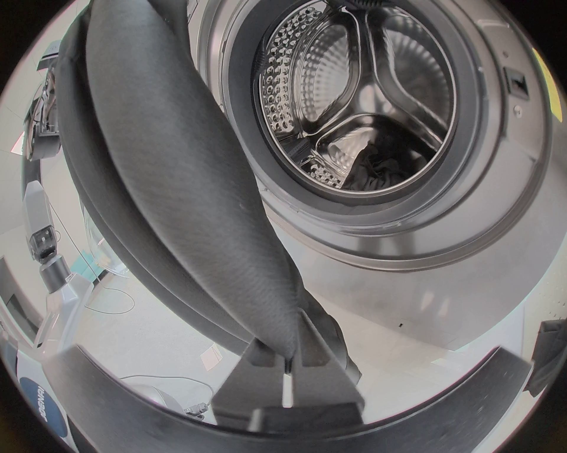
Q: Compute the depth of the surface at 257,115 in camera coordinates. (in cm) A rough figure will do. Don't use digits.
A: twenty-five centimetres
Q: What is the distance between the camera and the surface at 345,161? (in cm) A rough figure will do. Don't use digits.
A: forty-three centimetres
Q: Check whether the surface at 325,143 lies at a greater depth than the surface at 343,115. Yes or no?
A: yes
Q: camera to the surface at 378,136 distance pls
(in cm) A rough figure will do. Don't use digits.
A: thirty-three centimetres
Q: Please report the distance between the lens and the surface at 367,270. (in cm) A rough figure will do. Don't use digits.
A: twenty-two centimetres
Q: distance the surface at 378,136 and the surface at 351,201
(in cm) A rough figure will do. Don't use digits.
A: twenty-five centimetres
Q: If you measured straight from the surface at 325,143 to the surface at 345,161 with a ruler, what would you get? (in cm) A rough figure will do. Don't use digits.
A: nine centimetres
